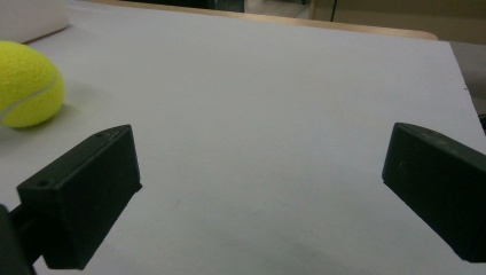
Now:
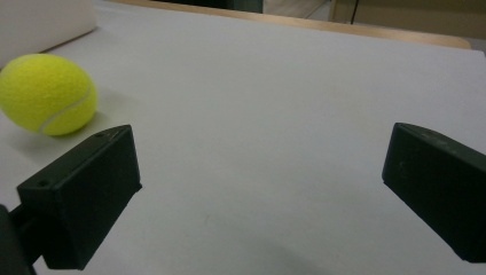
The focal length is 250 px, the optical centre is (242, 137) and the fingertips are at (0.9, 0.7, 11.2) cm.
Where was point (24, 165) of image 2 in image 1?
out of view
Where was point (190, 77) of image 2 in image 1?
[167, 70]
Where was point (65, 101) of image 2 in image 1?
[27, 89]
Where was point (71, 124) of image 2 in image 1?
[35, 114]
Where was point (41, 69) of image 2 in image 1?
[1, 54]
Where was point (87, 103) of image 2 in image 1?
[53, 93]
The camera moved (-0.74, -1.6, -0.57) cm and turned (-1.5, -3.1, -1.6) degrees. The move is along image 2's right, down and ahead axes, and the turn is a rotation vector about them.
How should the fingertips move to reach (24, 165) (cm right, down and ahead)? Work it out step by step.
Same point in image 1: out of view, so can't triangulate
Depth by eye ≈ 19.9 cm
Right of the camera ≈ -17.5 cm
Down from the camera ≈ 2.3 cm
Offset = (right, down, depth) − fingertips = (-17.5, 2.3, 19.9) − (0.9, 0.7, 11.2) = (-18.4, 1.6, 8.7) cm
If I closed now, would that point be between the fingertips? no
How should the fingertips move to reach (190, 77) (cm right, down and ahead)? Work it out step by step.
Same point in image 1: (167, 70)
Lens distortion: small
Without the rotation = (167, 70) rotated by (1.5, 3.1, 1.6) degrees = (183, 62)
Shift in y = 62 − 77 = -15 px
Pixels from centre = 62 − 137 = -75 px
Depth = (focal length × move down − pixels from centre × move ahead) / shift = (250 × (-1.6) − (-75) × (-0.57)) / (-15) = (-400 − 42.75) / (-15) = -442.75 / (-15) = 29.5 cm
Right of the camera = (x − centre x) × depth / focal length = (190 − 242) × 29.5 / 250 = -6.1 cm
Down from the camera = (y − centre y) × depth / focal length = (77 − 137) × 29.5 / 250 = -7.1 cm
Offset = (right, down, depth) − fingertips = (-6.1, -7.1, 29.5) − (0.9, 0.7, 11.2) = (-7.0, -7.8, 18.3) cm
If I closed now, would that point be between the fingertips? no
